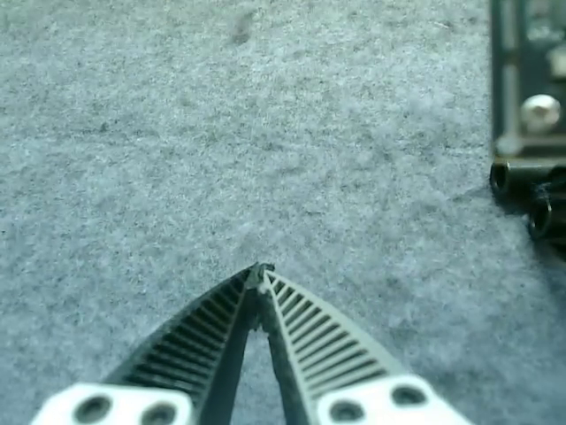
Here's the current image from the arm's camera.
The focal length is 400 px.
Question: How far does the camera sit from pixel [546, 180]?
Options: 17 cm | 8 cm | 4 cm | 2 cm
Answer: 17 cm

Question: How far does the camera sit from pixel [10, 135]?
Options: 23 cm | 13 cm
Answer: 23 cm

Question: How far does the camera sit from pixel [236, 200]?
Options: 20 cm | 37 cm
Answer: 20 cm

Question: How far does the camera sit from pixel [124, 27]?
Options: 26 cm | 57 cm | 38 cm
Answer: 26 cm

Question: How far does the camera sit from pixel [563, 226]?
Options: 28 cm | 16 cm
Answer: 16 cm

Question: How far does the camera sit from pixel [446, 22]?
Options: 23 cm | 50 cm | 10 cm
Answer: 23 cm

